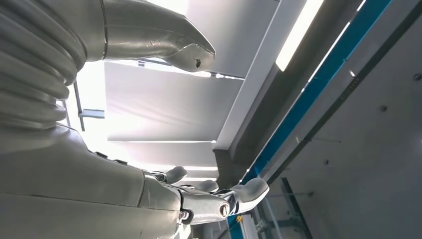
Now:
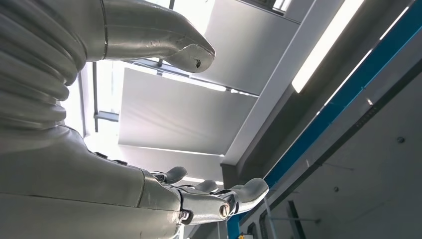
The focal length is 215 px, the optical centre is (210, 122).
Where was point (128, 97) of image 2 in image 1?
[112, 92]
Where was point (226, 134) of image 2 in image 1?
[215, 120]
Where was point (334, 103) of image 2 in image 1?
[318, 78]
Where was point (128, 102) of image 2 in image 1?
[112, 97]
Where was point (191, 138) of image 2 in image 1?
[181, 127]
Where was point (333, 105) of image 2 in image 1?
[317, 80]
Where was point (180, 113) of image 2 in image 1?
[168, 103]
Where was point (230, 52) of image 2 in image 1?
[211, 36]
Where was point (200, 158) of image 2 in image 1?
[192, 146]
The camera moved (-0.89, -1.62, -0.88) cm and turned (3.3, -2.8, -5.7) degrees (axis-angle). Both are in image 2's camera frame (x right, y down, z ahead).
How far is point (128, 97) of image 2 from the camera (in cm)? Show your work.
Match in image 1: (112, 92)
Lens distortion: small
With the camera's turn undone = (112, 92) rotated by (-3.3, 2.8, 5.7) degrees = (128, 96)
Disparity in y = 96 − 97 = -1 px, too small to triangulate
Depth ≈ 302.3 cm
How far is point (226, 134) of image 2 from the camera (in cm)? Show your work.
Match in image 1: (215, 120)
Lens distortion: small
With the camera's turn undone = (215, 120) rotated by (-3.3, 2.8, 5.7) degrees = (225, 133)
Disparity in x = 225 − 226 = -1 px, too small to triangulate
Depth ≈ 361.6 cm
